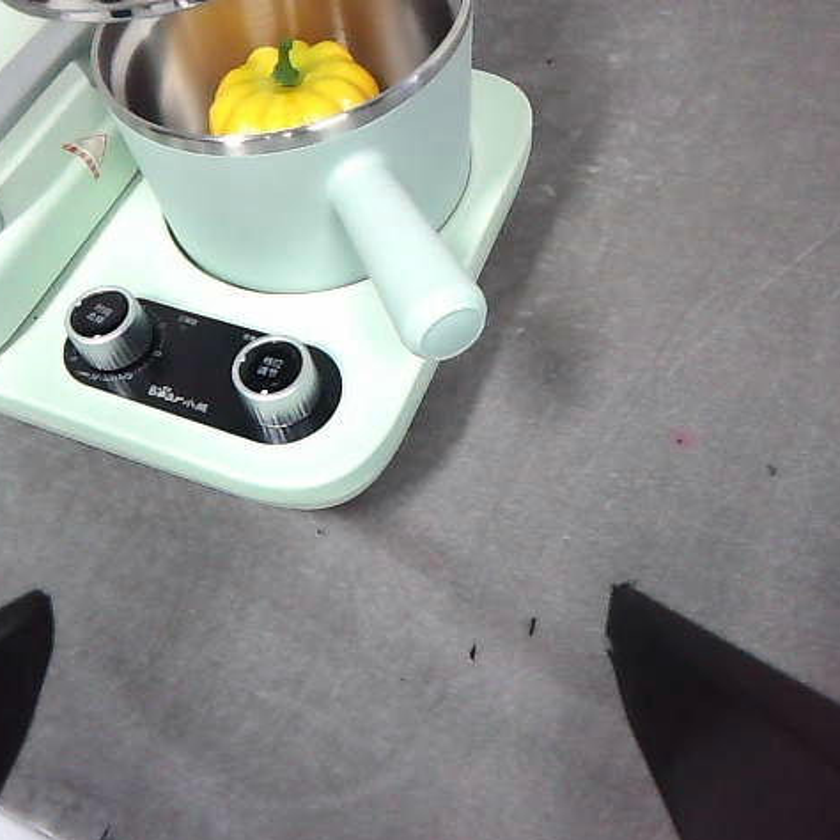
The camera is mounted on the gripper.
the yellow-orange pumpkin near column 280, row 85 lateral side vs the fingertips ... left
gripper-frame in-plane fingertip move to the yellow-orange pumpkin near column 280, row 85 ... left 2 centimetres, up 8 centimetres
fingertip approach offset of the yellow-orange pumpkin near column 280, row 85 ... 29 centimetres
